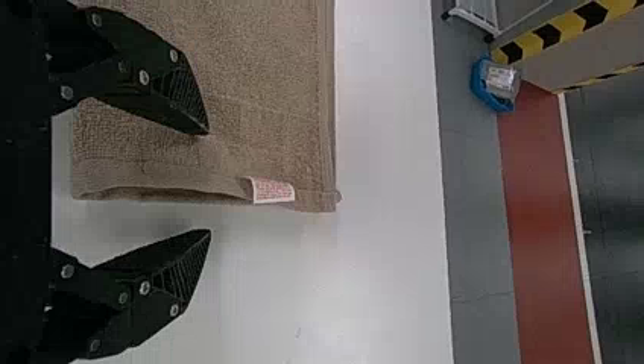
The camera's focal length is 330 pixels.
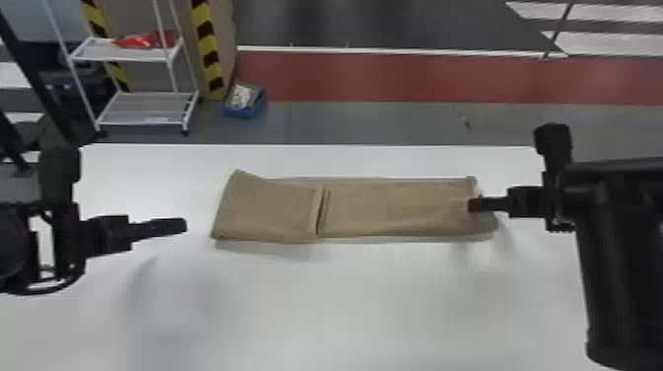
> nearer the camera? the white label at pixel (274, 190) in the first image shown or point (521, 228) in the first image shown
The white label at pixel (274, 190) in the first image shown
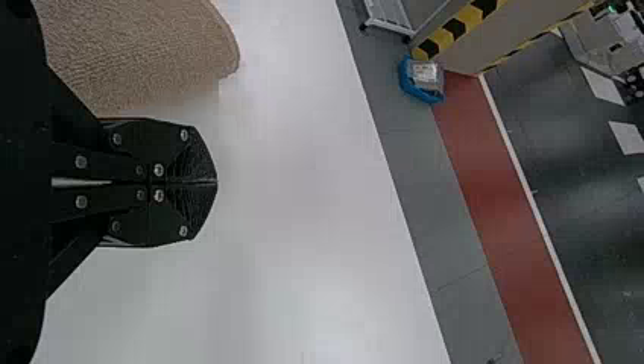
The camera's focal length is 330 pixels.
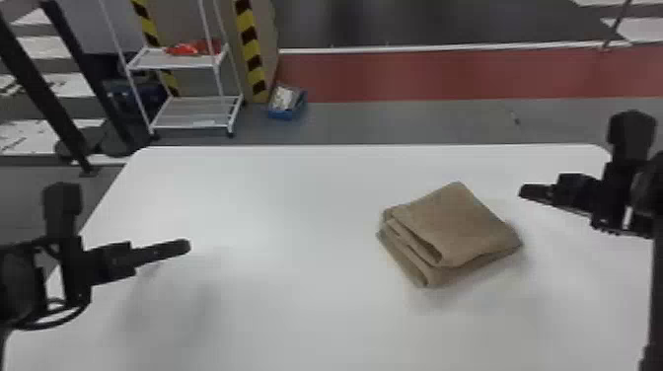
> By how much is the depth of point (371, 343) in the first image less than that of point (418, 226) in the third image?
135.8 cm
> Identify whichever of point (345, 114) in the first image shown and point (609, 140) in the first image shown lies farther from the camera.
Point (609, 140) in the first image shown
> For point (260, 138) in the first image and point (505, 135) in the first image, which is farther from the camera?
Point (505, 135) in the first image
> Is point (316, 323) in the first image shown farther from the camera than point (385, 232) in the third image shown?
No
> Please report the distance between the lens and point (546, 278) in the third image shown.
Approximately 220.0 cm
